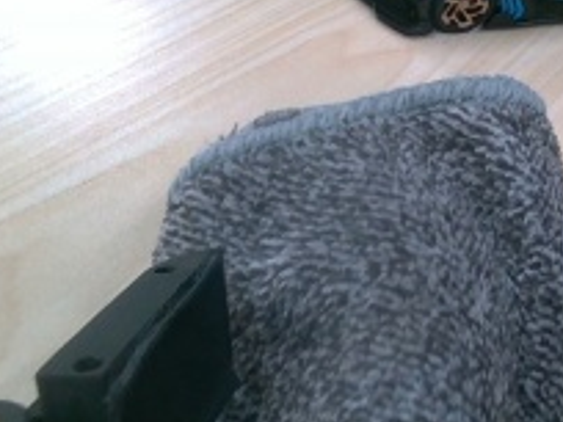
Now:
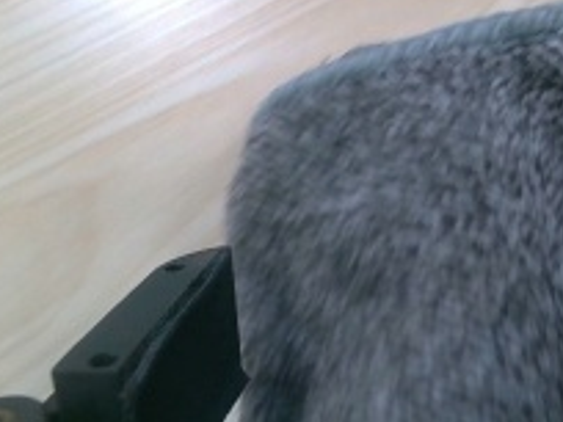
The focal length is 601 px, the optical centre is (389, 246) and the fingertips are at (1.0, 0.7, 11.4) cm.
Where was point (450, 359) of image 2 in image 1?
[383, 389]
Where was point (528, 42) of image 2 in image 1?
[429, 111]
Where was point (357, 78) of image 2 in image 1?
[276, 146]
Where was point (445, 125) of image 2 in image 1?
[363, 185]
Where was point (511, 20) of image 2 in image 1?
[412, 94]
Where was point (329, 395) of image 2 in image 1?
out of view
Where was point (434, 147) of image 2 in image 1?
[355, 204]
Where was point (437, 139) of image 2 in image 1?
[356, 197]
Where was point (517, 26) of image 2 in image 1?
[418, 98]
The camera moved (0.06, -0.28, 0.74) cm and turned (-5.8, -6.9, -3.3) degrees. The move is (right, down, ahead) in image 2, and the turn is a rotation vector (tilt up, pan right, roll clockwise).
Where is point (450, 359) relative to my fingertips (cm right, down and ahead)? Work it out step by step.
Match in image 1: (383, 389)
Lens distortion: small
With the camera's turn undone = (383, 389) rotated by (5.8, 6.9, 3.3) degrees = (449, 328)
Parallax in y = 328 - 359 = -31 px
Pixels from centre = 328 - 246 = 82 px
Depth = (focal length · move down - pixels from centre · move ahead) / parallax = (601 · (-0.28) - 82 · 0.74) / (-31) = (-168.28 - 60.68) / (-31) = -228.96 / (-31) = 7.4 cm
Right of the camera = (x - centre x) · depth / focal length = (450 - 389) · 7.4 / 601 = 0.8 cm
Down from the camera = (y - centre y) · depth / focal length = (359 - 246) · 7.4 / 601 = 1.4 cm
Offset = (right, down, depth) - fingertips = (0.8, 1.4, 7.4) - (1.0, 0.7, 11.4) = (-0.2, 0.7, -4.0) cm
Is that point where the fingertips would close? maybe
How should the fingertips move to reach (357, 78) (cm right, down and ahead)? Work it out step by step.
Match in image 1: (276, 146)
Lens distortion: small
With the camera's turn undone = (276, 146) rotated by (5.8, 6.9, 3.3) degrees = (356, 80)
Parallax in y = 80 - 78 = 2 px, too small to triangulate
Depth by eye ≈ 10.8 cm
Right of the camera = (x - centre x) · depth / focal length = (357 - 389) · 10.8 / 601 = -0.6 cm
Down from the camera = (y - centre y) · depth / focal length = (78 - 246) · 10.8 / 601 = -3.0 cm
Offset = (right, down, depth) - fingertips = (-0.6, -3.0, 10.8) - (1.0, 0.7, 11.4) = (-1.6, -3.7, -0.6) cm
Is that point where the fingertips would close? no
